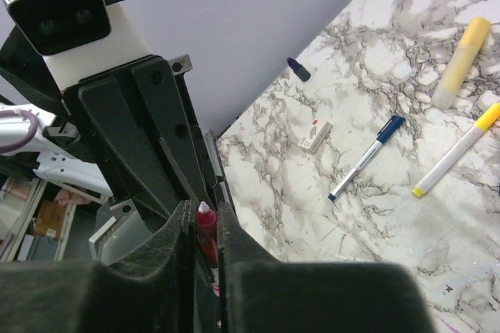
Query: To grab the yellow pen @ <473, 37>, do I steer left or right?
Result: Right.
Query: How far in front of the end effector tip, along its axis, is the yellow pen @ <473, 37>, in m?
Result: The yellow pen @ <473, 37> is 0.263 m ahead.
